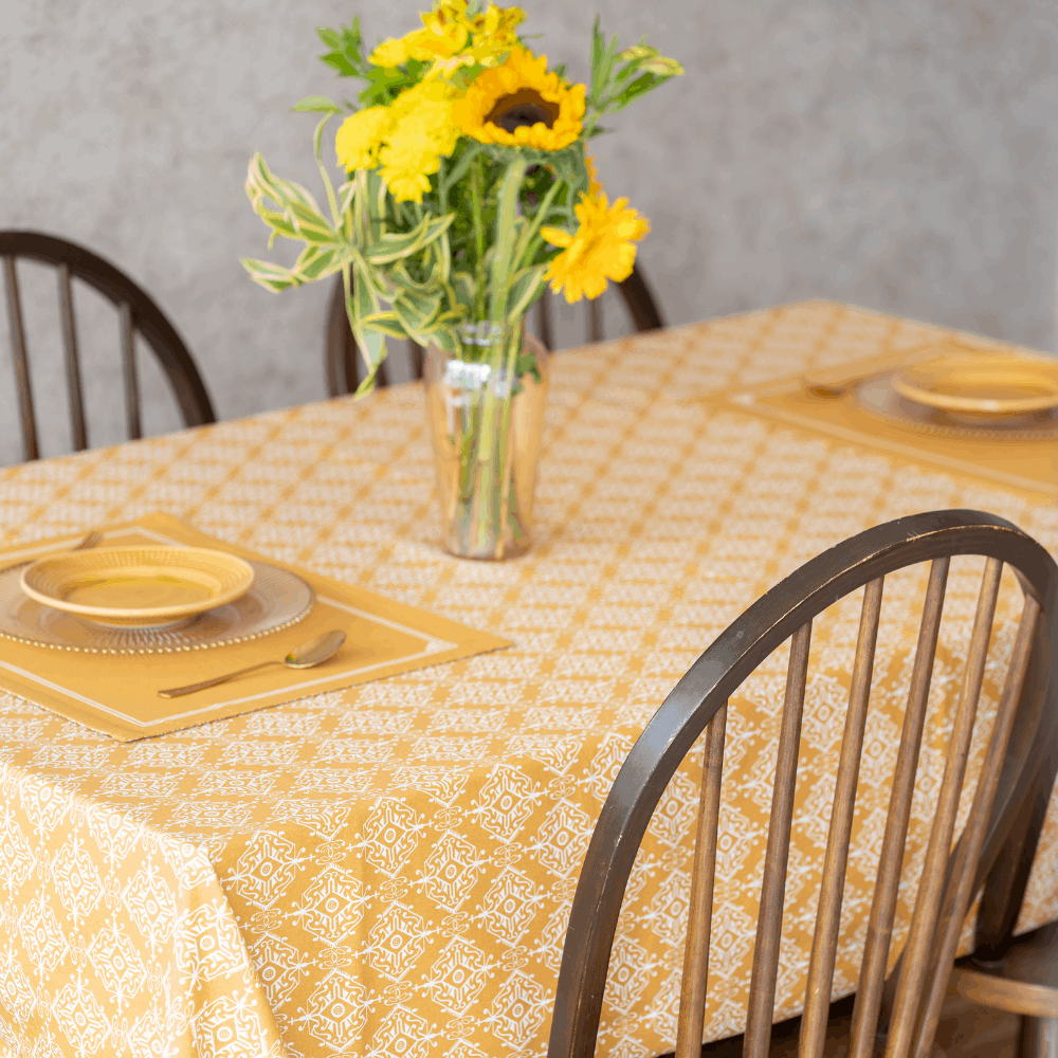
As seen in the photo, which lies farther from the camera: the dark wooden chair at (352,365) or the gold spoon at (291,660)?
the dark wooden chair
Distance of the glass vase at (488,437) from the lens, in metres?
about 2.510 m
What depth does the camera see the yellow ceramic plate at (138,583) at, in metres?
about 2.400 m
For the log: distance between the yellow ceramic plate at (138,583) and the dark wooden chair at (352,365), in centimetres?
about 97.1 cm
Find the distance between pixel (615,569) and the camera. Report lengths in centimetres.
about 256.4 cm
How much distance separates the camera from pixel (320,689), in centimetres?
about 223.8 cm
